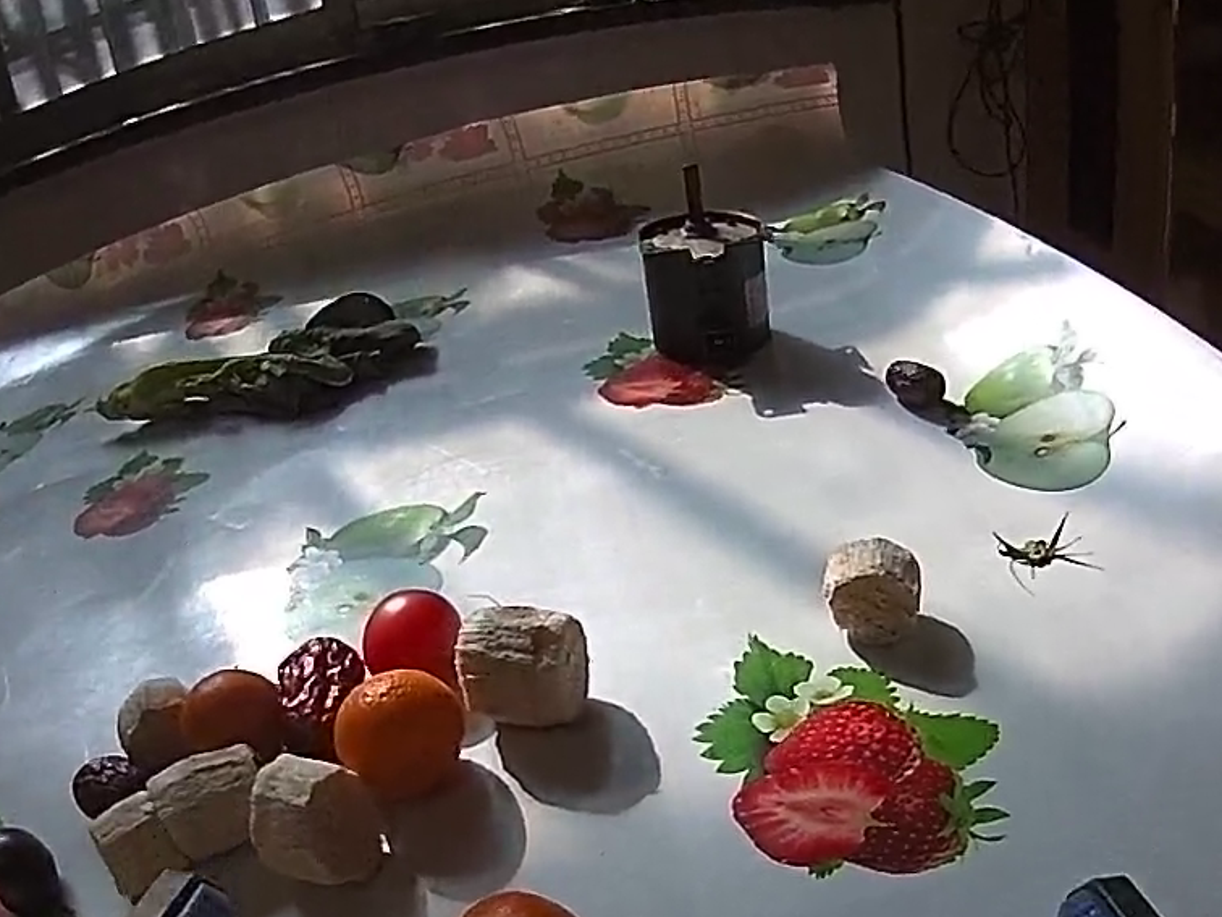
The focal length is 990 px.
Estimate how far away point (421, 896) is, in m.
0.242
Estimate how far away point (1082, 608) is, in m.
0.290
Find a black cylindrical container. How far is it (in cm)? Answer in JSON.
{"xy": [703, 287], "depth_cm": 44.1}
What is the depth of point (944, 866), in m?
0.226
